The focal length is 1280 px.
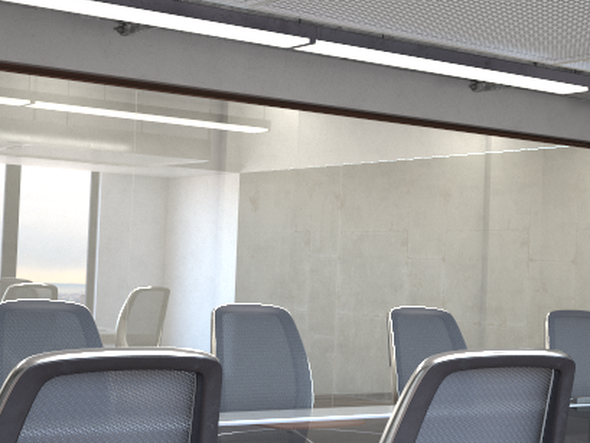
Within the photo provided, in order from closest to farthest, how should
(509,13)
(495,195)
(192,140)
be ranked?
(509,13) < (192,140) < (495,195)

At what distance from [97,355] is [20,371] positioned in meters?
0.13

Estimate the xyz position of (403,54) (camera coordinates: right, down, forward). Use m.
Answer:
(0.57, -0.88, 6.70)

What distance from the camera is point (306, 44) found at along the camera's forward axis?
21.0ft

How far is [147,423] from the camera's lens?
7.80 feet

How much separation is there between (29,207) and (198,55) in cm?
141

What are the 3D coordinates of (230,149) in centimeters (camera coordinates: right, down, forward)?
(-41, -46, 829)

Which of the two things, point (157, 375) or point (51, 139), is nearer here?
point (157, 375)

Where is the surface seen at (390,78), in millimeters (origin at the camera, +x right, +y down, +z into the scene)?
(663, -991, 8858)

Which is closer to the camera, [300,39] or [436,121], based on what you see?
[300,39]

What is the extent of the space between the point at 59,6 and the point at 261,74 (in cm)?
261

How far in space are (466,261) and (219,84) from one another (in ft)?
8.02

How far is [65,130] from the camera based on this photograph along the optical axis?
767 centimetres

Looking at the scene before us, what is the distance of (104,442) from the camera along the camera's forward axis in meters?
2.35

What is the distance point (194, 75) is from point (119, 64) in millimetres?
505

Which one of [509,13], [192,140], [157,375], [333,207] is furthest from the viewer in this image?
[333,207]

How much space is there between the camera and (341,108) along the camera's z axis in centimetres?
874

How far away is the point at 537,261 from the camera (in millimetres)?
9794

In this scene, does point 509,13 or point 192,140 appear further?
point 192,140

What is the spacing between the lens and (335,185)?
8.74 m

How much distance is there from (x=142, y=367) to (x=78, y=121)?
18.6ft

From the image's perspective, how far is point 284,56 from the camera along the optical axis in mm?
8384

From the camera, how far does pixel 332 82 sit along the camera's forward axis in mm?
8587
